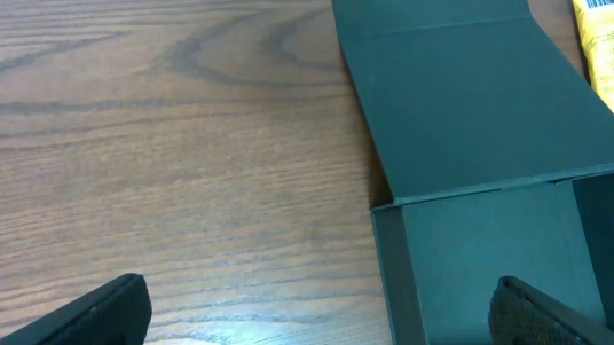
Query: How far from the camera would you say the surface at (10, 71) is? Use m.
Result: 0.334
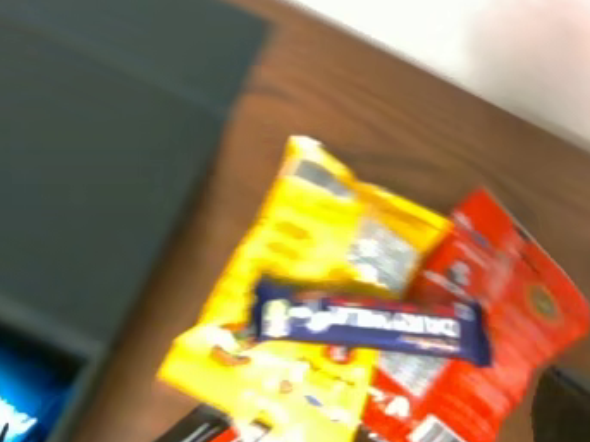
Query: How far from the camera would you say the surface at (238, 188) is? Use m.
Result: 0.358
